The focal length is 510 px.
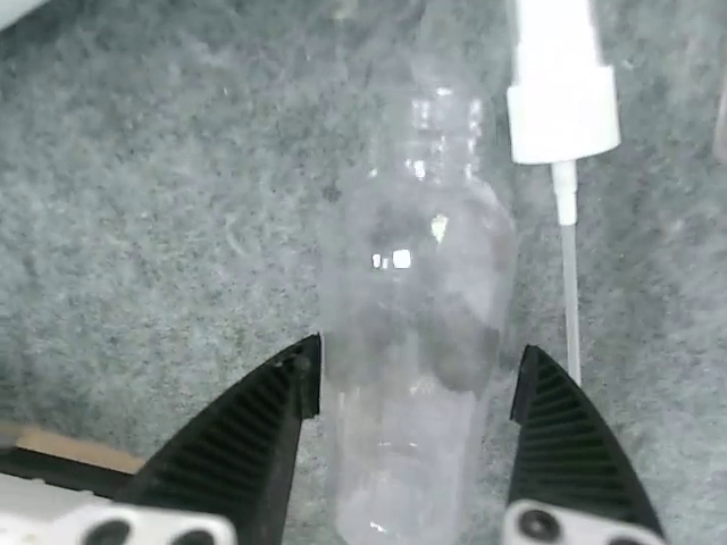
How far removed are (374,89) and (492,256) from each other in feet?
0.175

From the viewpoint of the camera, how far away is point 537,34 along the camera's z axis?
0.110 m

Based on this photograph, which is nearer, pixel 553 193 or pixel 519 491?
pixel 519 491

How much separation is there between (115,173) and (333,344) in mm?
72

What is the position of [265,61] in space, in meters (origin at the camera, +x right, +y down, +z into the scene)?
(-0.025, -0.049, 0.120)

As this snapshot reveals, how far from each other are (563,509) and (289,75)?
0.345ft

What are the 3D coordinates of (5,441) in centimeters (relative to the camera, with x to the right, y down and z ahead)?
(-11.9, 5.4, 16.4)

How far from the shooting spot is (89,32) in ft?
0.382

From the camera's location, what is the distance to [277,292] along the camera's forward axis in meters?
0.144

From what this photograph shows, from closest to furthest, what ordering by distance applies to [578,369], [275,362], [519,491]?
[519,491], [275,362], [578,369]

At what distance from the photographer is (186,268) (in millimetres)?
141

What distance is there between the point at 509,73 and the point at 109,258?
0.113 m

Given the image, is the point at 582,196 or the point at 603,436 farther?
the point at 582,196

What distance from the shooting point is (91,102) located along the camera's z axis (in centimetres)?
12.3

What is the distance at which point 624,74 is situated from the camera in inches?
4.86

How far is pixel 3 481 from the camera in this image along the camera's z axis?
16.3 centimetres

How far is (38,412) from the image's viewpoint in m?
0.160

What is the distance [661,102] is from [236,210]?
110 millimetres

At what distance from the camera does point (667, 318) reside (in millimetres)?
152

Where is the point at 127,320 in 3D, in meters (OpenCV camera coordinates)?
(-0.070, 0.013, 0.147)

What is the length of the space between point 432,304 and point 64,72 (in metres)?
0.105

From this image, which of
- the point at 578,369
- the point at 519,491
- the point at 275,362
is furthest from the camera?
the point at 578,369

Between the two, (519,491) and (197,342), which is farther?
(197,342)
